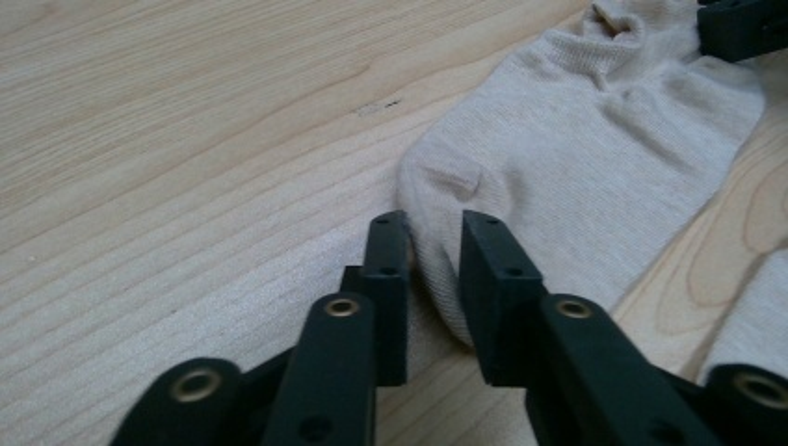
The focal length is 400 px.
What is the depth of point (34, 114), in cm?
13.6
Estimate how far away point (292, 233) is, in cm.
12.0
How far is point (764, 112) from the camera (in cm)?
15.4
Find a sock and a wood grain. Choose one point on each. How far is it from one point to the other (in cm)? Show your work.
Sock: pixel (586, 145), depth ≈ 12.9 cm
Wood grain: pixel (212, 121), depth ≈ 13.9 cm
Gap in the image plane ≈ 12.5 cm
Depth gap = 13.9 − 12.9 = 1.0 cm
Total distance = √(gap in the image plane² + depth gap²) = √(12.5² + 1.0²) = 12.5 cm
